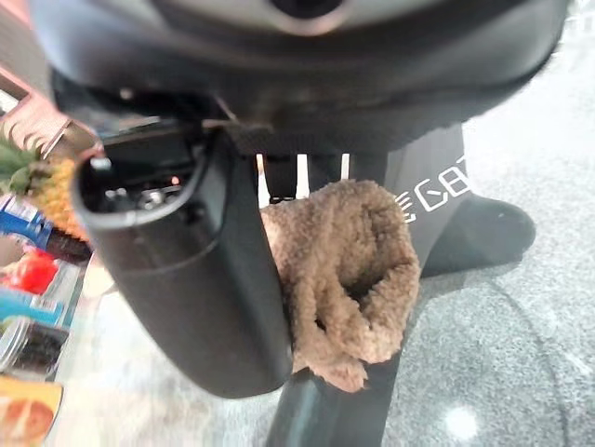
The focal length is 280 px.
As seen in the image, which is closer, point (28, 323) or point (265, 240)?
point (265, 240)

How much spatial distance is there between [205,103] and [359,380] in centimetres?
8.8

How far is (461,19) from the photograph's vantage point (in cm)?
4.3

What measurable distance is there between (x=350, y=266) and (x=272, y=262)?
27mm

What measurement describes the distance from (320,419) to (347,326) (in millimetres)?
107

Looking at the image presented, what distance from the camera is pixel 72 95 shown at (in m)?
0.049

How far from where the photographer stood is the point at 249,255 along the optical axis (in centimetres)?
6.5

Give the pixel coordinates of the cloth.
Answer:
(344, 269)

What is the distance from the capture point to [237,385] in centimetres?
8.0

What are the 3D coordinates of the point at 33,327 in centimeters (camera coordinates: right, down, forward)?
(-38.8, 14.3, 41.4)

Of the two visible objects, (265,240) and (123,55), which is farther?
(265,240)

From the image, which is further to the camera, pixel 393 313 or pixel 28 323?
pixel 28 323

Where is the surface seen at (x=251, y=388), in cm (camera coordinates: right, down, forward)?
(-1.3, 4.6, 8.2)

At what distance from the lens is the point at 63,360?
1.373 ft

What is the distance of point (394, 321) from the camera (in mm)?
82

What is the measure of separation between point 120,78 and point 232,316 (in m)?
0.051

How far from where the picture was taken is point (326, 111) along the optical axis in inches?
2.10

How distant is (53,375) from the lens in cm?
40.3
